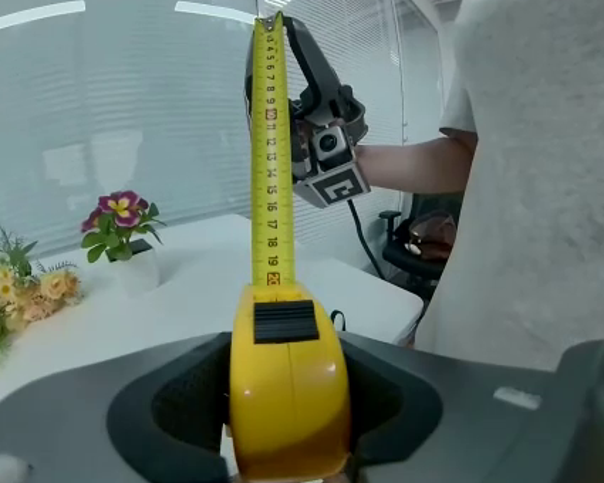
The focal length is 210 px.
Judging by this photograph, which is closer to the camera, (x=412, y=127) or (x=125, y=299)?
(x=125, y=299)

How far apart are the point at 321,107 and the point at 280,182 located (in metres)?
0.142

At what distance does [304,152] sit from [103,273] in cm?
42.2

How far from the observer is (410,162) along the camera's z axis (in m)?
0.281

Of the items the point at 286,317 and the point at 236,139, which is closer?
the point at 286,317

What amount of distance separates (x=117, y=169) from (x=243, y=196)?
1.316ft

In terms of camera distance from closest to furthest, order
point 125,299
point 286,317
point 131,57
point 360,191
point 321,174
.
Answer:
point 286,317, point 321,174, point 360,191, point 125,299, point 131,57

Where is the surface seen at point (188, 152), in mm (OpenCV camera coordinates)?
(-332, -261, 546)

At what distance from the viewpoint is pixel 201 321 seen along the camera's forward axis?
0.234 m

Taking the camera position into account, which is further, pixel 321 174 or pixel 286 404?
pixel 321 174

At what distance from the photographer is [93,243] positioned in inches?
7.82

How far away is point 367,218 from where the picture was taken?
1.248 m

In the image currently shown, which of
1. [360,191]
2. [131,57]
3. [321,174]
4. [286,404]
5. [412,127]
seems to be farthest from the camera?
[412,127]

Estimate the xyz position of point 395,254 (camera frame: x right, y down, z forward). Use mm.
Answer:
(515, 77, 1144)

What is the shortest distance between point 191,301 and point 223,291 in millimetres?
48

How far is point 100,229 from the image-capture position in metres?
0.207

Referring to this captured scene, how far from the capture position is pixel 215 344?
80mm

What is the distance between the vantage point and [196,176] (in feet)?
1.917

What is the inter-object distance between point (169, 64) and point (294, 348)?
735 millimetres

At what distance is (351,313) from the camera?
0.256 metres

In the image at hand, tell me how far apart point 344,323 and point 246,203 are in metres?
0.584

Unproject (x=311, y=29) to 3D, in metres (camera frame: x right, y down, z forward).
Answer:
(0.066, -0.892, 0.668)

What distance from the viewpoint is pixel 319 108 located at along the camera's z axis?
199 mm
